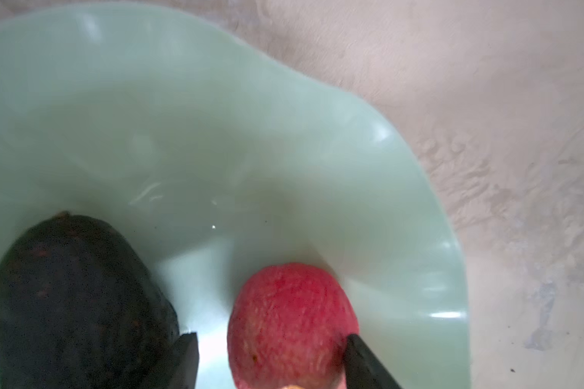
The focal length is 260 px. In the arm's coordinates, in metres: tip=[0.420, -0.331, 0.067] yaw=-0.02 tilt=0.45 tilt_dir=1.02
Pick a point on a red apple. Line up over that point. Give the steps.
Red apple: pixel (292, 324)
Where the gripper would land: (268, 351)
Offset right in the picture ≈ 0.007 m
Offset up in the picture ≈ 0.013 m
Picture right, in the arm's axes = (cos(yaw), sin(yaw)) = (cos(-0.02), sin(-0.02)) = (1.000, -0.020)
Picture up, in the arm's axes = (-sin(yaw), cos(yaw)) = (0.020, 1.000)
Move = offset right · picture right + offset up · picture up = 0.007 · (1.000, -0.020) + 0.013 · (0.020, 1.000) = (0.007, 0.013) m
New position = tip + move = (0.420, -0.331) + (0.007, 0.013) = (0.427, -0.318) m
Length of the move = √(0.007² + 0.013²) = 0.015 m
Lined up before moving (within 0.02 m)? 0.015 < 0.02, so yes
